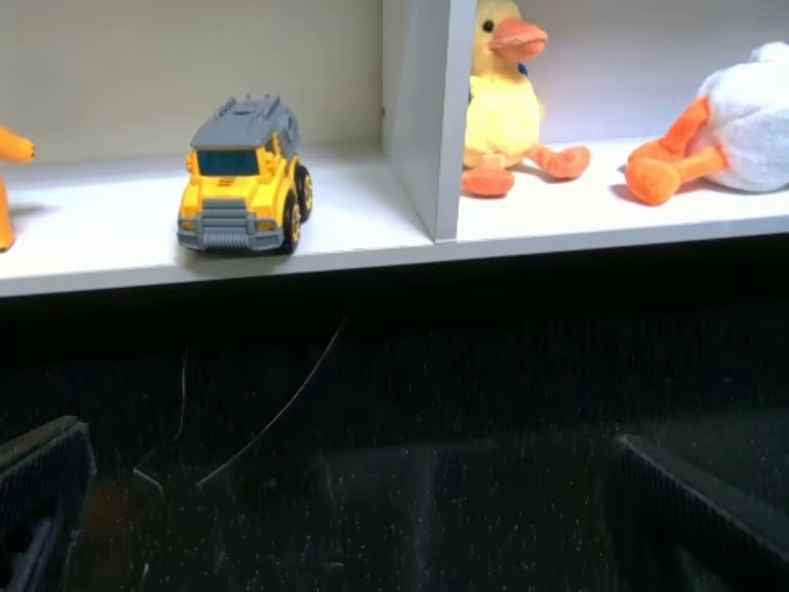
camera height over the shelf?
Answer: 14.4 centimetres
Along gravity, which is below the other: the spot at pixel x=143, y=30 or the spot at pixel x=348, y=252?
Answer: the spot at pixel x=348, y=252
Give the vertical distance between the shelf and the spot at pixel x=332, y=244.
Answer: 0.0 centimetres
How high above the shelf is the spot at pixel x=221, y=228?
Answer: 2.7 centimetres
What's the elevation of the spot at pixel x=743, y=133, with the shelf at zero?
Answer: 4.0 centimetres
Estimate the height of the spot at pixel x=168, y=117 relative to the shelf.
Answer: 3.0 centimetres
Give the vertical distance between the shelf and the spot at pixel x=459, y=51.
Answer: 9.9 centimetres
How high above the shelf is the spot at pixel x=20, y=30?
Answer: 10.3 centimetres
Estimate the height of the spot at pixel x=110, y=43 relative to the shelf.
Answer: 8.9 centimetres
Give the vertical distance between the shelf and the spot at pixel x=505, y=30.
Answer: 9.3 centimetres
